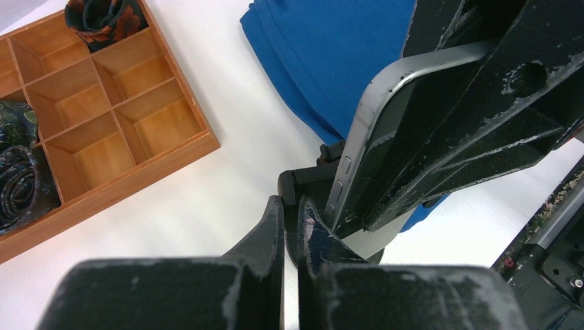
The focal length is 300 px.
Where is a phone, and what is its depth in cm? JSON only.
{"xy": [419, 82], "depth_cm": 7.8}
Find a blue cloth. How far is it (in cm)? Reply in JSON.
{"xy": [325, 42], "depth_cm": 38.0}
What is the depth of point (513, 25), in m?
0.077
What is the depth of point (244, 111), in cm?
39.5
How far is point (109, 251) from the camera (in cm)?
34.9
